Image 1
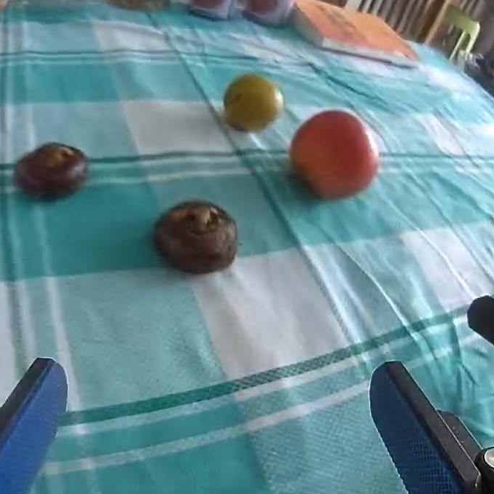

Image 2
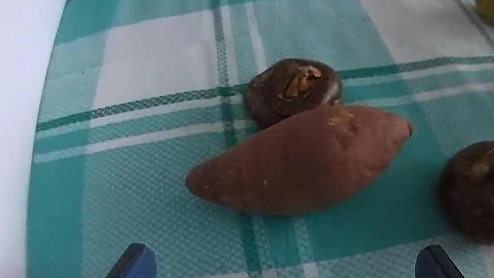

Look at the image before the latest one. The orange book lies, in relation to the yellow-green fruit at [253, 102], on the right side of it in the image.
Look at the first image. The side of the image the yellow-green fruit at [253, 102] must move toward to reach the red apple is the right.
